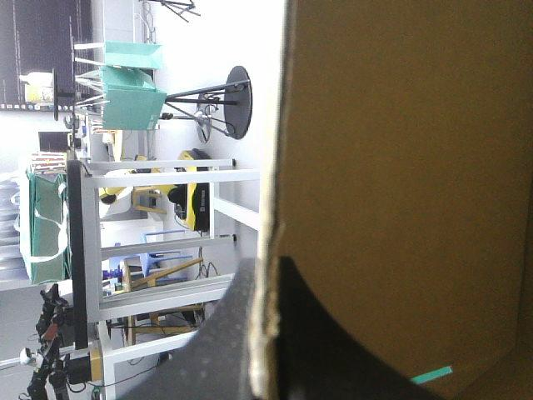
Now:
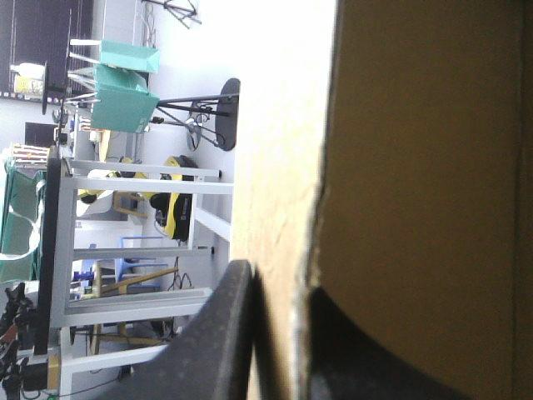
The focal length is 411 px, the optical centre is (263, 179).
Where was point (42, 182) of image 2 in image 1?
[63, 184]
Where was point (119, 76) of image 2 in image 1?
[125, 75]
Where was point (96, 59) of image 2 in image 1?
[100, 61]
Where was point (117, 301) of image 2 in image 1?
[148, 293]
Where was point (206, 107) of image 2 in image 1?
[213, 97]
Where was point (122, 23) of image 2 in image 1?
[122, 24]
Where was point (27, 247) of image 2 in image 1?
[57, 248]
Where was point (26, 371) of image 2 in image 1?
[70, 365]
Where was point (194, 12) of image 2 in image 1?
[192, 6]
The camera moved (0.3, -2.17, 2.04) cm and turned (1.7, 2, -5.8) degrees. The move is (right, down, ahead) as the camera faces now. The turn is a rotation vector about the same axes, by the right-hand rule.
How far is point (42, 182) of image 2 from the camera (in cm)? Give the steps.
In image 1: (63, 184)
Lens distortion: small
With the camera's turn undone = (63, 184) rotated by (-1.7, -2, 5.8) degrees = (45, 175)
Parallax in y = 175 - 182 = -7 px, too small to triangulate
Depth ≈ 162.1 cm
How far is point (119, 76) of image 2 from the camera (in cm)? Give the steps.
In image 1: (125, 75)
Lens distortion: small
With the camera's turn undone = (125, 75) rotated by (-1.7, -2, 5.8) degrees = (121, 73)
Parallax in y = 73 - 76 = -3 px, too small to triangulate
Depth ≈ 237.6 cm
